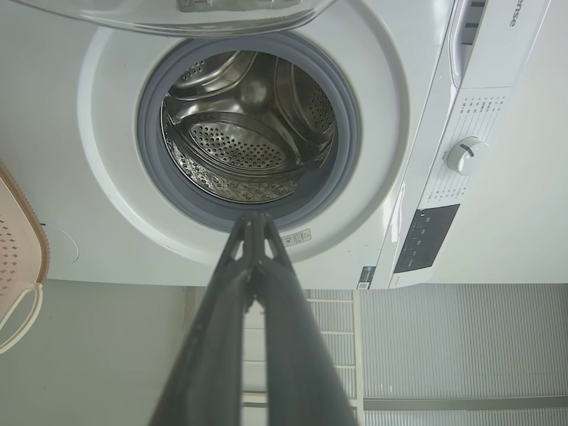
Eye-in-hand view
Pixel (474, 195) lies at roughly 54.0 cm from the camera.
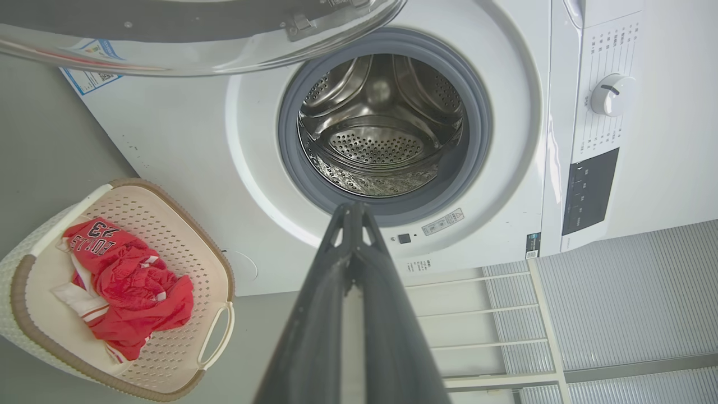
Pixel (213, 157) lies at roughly 47.8 cm from the camera.
